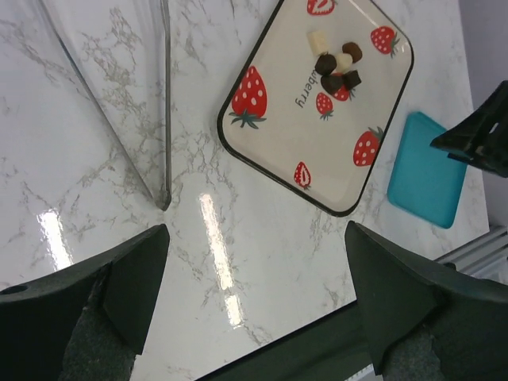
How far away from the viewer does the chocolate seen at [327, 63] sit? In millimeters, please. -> About 476mm from the camera.
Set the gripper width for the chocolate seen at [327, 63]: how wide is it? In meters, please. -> Best guess: 0.029m.
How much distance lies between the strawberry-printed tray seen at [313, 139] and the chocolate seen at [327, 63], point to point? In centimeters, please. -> My estimate is 11.8cm.
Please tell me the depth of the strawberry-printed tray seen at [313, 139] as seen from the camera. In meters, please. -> 0.484m or so.
